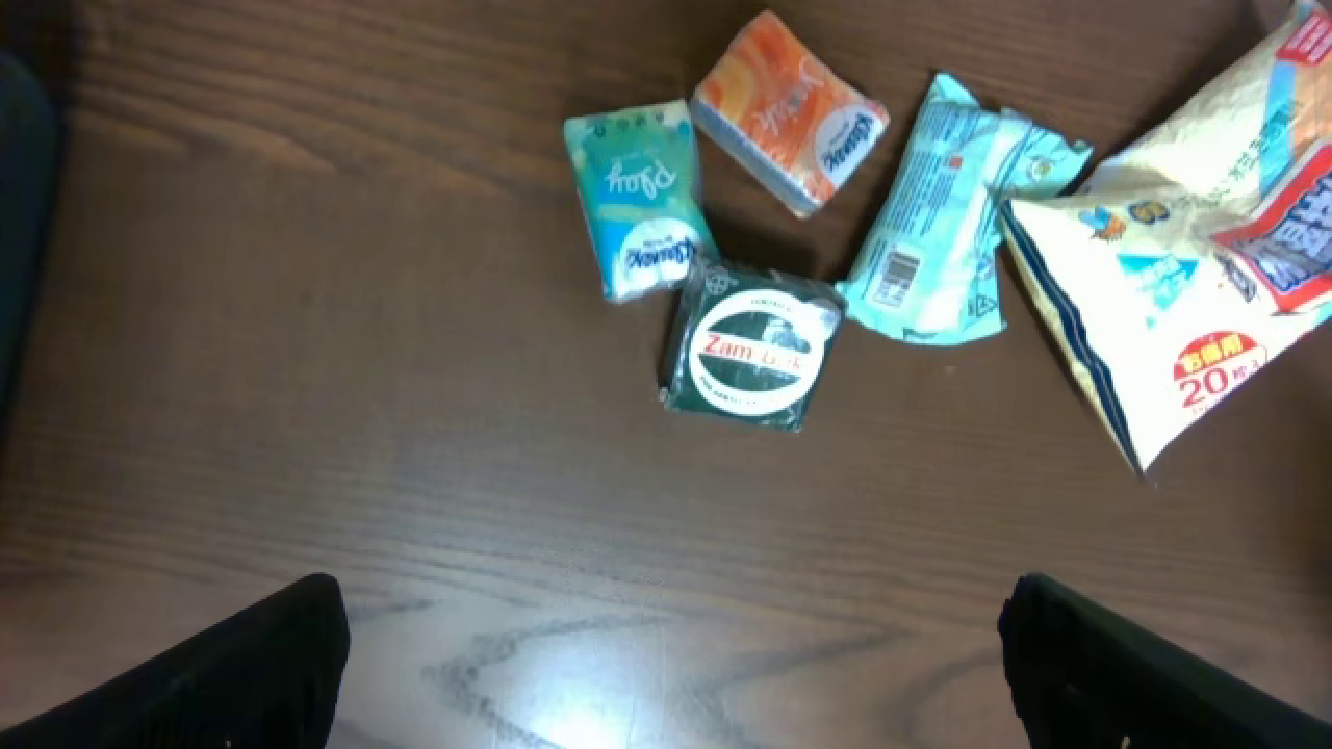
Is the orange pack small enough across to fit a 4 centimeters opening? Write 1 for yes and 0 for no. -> 0
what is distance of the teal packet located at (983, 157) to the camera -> About 29.2 centimeters
